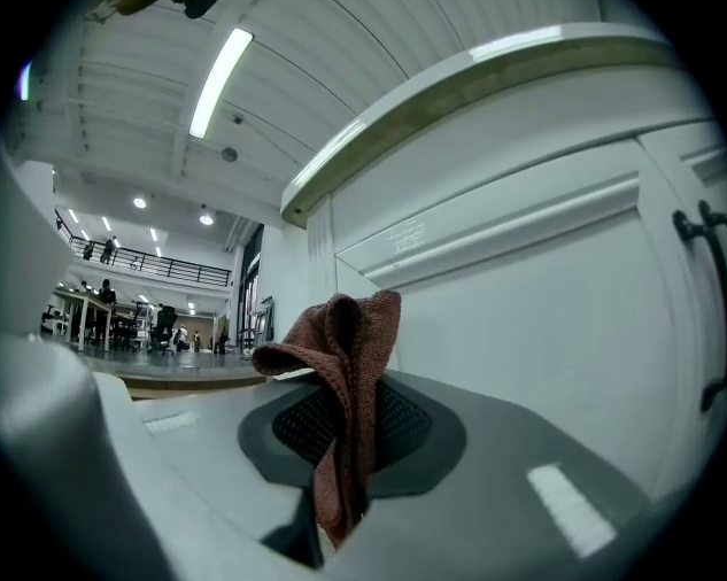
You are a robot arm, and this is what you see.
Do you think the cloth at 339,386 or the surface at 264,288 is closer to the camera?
The closer one is the cloth at 339,386.

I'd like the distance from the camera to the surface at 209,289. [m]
5.207 m from the camera.

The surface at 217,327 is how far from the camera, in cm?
About 474.7 cm.

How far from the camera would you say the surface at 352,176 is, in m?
The depth is 0.179 m.

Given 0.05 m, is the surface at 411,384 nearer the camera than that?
No

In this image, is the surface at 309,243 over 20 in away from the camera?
No

